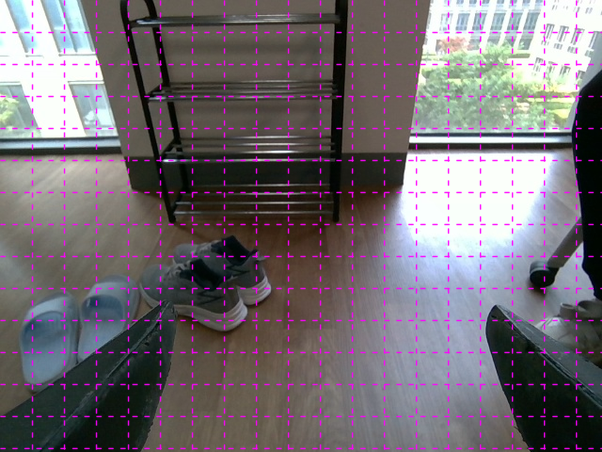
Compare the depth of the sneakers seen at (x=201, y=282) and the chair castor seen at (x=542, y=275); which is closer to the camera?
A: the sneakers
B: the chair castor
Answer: A
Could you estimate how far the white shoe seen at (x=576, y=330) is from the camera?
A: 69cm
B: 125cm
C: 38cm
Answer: A
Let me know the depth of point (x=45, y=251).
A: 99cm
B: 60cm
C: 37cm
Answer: A
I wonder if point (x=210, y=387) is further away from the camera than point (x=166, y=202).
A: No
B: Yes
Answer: A
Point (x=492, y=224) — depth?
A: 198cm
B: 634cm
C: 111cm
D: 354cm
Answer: C
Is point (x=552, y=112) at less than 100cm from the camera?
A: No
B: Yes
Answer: A
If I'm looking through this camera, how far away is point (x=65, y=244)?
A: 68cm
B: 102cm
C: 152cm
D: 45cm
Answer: B
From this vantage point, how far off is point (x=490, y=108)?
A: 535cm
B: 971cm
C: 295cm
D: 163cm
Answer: D
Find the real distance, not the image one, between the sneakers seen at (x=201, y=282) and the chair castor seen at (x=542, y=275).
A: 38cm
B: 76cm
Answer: B
